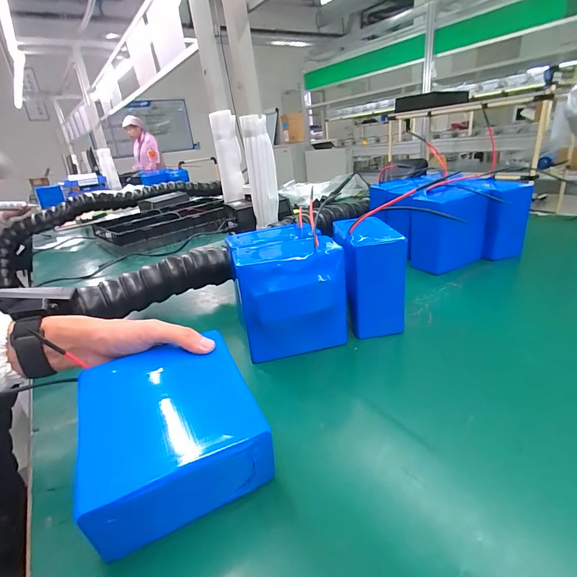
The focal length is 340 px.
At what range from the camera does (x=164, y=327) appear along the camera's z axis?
0.340m

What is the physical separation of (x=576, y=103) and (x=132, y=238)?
49.14 inches

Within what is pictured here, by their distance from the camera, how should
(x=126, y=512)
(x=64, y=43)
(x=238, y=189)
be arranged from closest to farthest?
1. (x=126, y=512)
2. (x=238, y=189)
3. (x=64, y=43)

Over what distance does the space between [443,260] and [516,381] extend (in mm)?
280

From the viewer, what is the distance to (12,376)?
1.081 ft

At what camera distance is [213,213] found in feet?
3.696

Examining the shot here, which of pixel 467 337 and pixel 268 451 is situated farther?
pixel 467 337

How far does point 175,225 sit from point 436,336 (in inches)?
32.64

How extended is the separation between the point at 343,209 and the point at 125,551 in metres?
0.717

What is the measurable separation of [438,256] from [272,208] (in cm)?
45.5

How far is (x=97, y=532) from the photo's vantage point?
0.233 meters

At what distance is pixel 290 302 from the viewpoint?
43.1 cm

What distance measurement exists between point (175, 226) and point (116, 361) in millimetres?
779

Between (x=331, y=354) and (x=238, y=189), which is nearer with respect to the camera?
(x=331, y=354)

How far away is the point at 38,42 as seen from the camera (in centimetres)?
206.6

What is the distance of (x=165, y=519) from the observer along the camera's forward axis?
262mm

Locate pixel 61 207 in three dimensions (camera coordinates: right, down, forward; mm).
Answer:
(-833, -298, 1247)

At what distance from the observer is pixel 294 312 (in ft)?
1.432

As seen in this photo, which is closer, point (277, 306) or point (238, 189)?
point (277, 306)

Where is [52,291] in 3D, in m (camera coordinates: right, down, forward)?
(-0.254, 0.003, 0.366)

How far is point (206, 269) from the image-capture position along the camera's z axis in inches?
24.98

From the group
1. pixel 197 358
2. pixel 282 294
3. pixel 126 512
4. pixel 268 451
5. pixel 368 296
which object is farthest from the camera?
pixel 368 296

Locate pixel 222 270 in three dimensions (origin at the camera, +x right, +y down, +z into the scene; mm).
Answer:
(-124, -33, 645)
